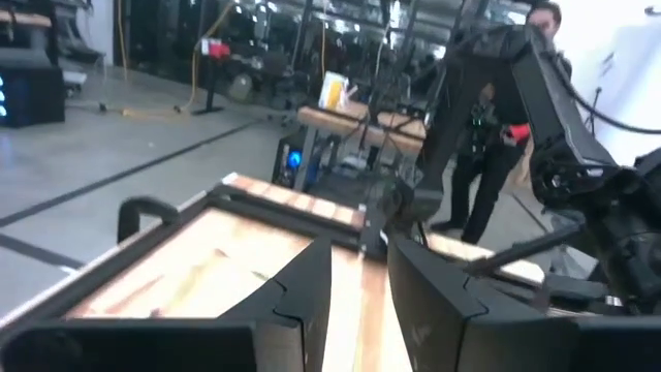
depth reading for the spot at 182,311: 0.4 metres
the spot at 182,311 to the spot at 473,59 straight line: 0.5 metres
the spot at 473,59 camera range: 0.5 metres
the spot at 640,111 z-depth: 3.6 metres
